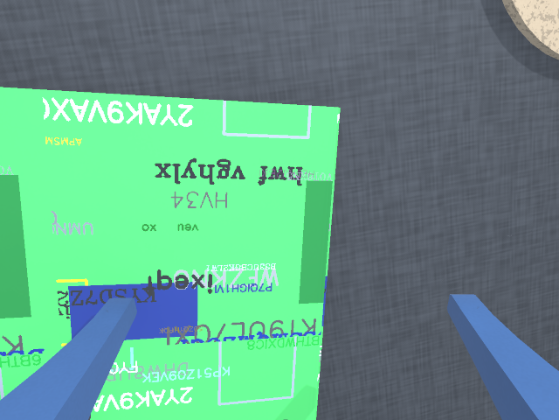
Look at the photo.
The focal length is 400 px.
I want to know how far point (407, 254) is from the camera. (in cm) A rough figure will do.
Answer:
15 centimeters
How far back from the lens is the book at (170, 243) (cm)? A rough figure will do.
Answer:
12 centimeters
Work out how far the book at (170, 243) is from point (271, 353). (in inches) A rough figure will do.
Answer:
2 inches
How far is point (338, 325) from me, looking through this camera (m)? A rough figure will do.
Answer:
0.15 meters
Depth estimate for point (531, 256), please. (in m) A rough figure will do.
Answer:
0.16 meters
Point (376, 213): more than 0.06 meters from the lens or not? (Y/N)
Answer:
Y
